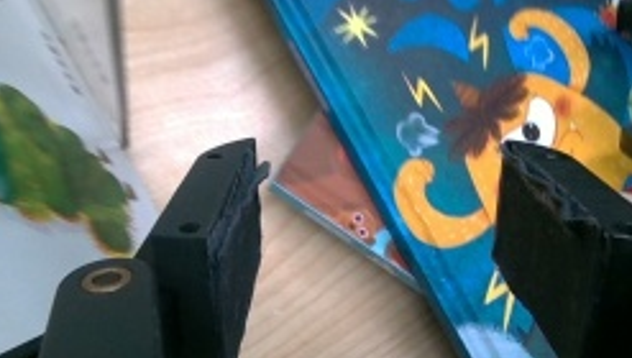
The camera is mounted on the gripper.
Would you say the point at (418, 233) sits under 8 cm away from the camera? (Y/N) N
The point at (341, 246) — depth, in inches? 8.7 in
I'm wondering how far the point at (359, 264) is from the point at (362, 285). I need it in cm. 0.8 cm
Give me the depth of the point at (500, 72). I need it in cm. 22.5 cm
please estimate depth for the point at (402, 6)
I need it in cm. 21.9 cm
